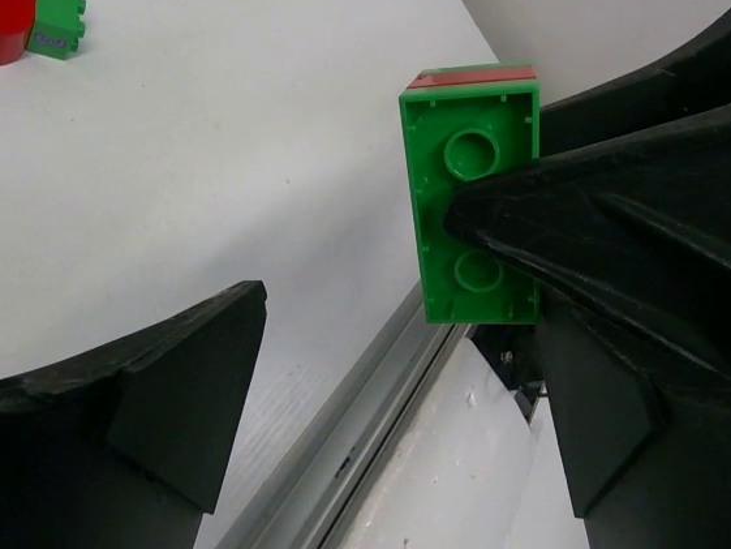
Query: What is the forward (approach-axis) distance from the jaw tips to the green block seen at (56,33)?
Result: Looks like 182mm.
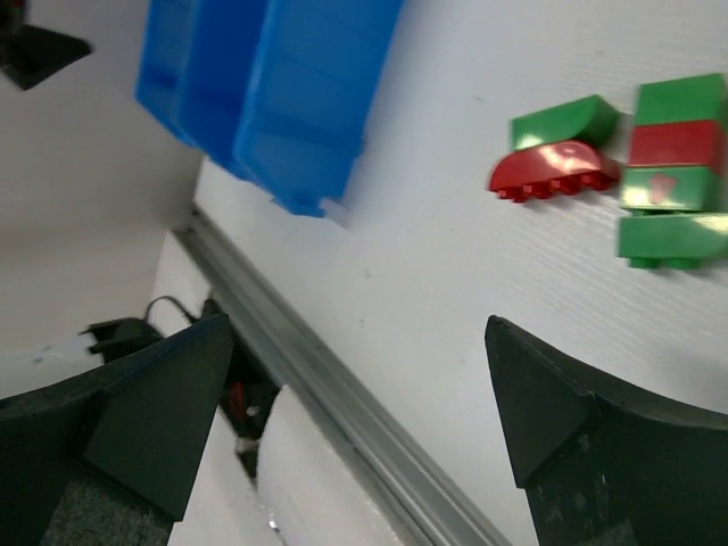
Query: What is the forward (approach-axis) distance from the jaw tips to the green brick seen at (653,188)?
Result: Looks like 73mm.
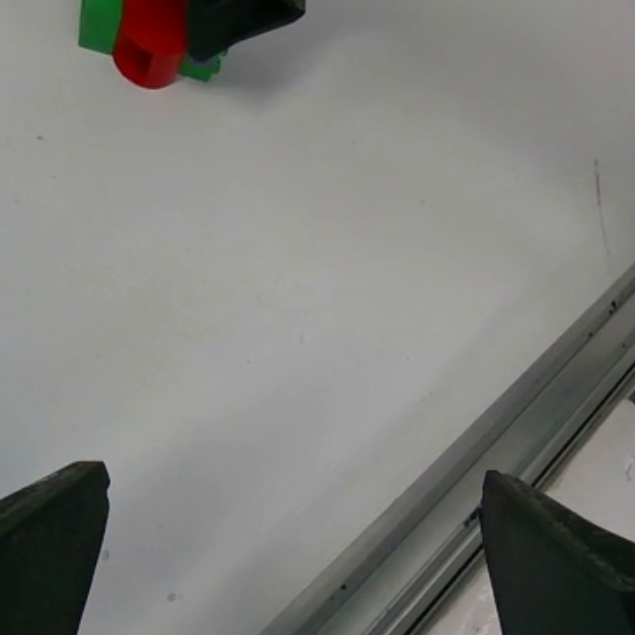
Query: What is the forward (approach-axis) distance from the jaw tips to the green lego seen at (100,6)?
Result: Looks like 323mm.
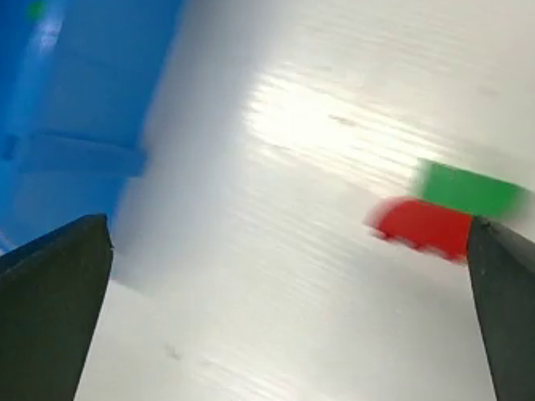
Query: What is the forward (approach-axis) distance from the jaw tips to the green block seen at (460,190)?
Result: Looks like 90mm.
